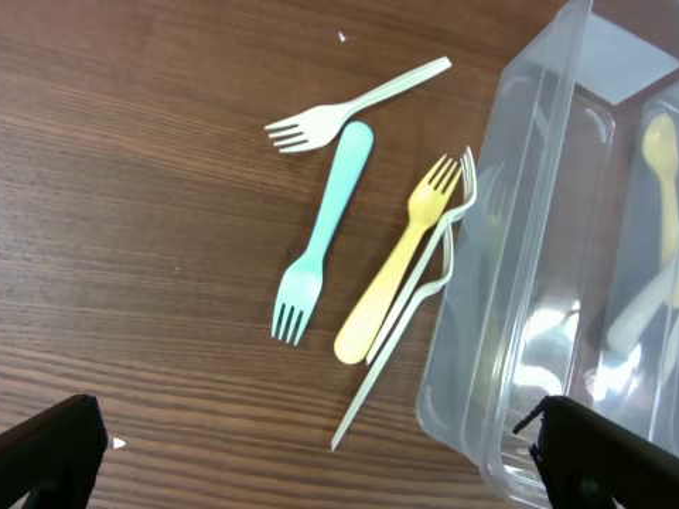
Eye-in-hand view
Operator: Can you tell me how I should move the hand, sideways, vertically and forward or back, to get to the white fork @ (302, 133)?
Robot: 1.3 centimeters to the left, 1.0 centimeters up, 24.4 centimeters forward
